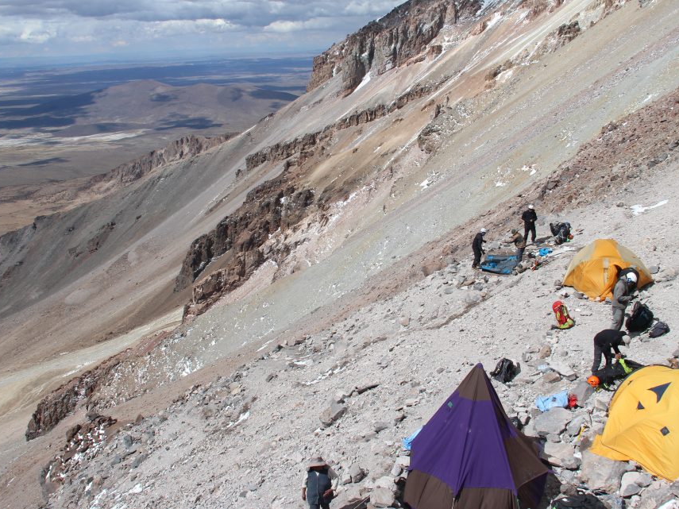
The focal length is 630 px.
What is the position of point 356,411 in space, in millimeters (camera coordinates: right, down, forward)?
(319, 2848, 11340)

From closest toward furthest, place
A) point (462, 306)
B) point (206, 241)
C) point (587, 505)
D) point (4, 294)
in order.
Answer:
1. point (587, 505)
2. point (462, 306)
3. point (206, 241)
4. point (4, 294)

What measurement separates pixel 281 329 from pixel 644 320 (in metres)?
14.5

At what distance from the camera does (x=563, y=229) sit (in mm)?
14564

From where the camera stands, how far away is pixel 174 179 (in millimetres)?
67702

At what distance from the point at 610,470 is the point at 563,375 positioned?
234cm

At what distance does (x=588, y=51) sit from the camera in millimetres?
29258

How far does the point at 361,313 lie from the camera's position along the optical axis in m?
17.1

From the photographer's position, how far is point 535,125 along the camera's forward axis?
25290 millimetres

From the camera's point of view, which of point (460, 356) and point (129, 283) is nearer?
point (460, 356)

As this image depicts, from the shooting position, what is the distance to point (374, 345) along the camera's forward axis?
568 inches

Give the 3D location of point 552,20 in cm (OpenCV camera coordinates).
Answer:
(1289, -1418, 3764)

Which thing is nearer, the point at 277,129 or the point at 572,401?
the point at 572,401

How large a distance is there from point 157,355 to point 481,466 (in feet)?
65.5

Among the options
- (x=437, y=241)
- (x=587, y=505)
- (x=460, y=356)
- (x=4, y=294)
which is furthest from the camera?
(x=4, y=294)

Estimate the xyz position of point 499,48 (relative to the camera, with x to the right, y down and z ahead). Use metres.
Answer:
(10.68, -13.80, 41.66)

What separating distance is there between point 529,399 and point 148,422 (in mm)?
11466

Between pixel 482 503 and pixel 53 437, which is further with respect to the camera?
pixel 53 437

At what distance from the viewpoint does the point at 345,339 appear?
15781 mm

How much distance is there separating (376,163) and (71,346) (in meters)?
20.9

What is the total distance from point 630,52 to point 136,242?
141ft

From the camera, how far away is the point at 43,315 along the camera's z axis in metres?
45.8

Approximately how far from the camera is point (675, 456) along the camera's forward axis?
6.59 meters
